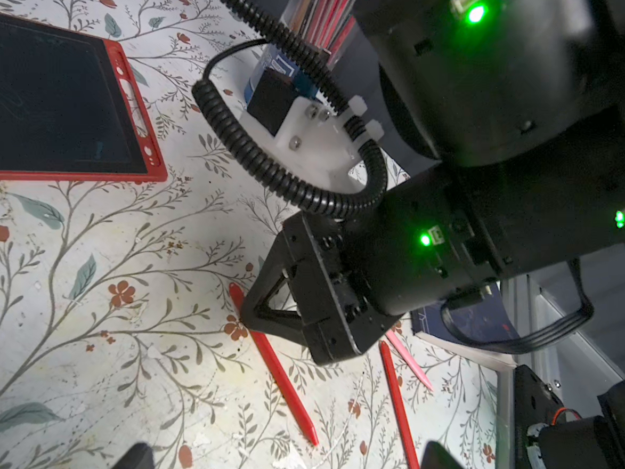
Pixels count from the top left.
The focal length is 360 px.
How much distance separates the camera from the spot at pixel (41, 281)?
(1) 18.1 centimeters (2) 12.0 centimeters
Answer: (1) 18.1 centimeters
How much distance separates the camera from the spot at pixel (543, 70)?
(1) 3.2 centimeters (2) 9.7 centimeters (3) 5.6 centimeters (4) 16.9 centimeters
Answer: (2) 9.7 centimeters
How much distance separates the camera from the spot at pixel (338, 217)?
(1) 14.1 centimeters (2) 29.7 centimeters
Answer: (1) 14.1 centimeters
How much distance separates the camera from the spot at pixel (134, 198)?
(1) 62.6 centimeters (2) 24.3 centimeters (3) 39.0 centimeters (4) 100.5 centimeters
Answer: (2) 24.3 centimeters
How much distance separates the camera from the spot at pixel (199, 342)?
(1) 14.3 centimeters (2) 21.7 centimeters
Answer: (2) 21.7 centimeters
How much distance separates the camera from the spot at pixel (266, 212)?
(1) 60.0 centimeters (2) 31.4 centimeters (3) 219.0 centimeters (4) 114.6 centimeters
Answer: (2) 31.4 centimeters
